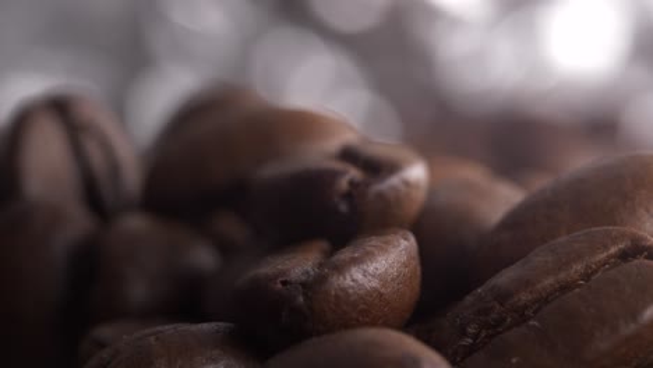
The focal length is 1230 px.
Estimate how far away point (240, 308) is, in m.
0.052
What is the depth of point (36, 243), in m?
0.065
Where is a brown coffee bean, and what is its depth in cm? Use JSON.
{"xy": [233, 152], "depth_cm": 6.7}
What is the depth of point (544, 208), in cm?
5.7
